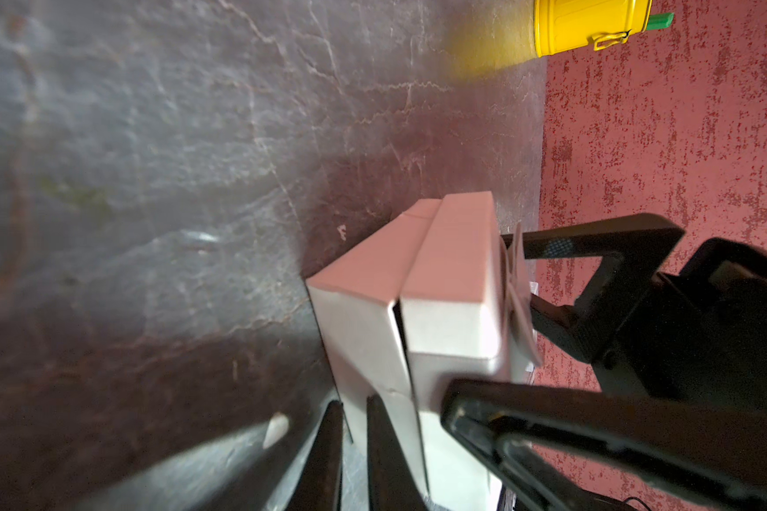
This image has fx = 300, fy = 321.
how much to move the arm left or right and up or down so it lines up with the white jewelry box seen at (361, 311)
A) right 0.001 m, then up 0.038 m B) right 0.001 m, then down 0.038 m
A
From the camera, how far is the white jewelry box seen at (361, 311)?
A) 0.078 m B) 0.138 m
A
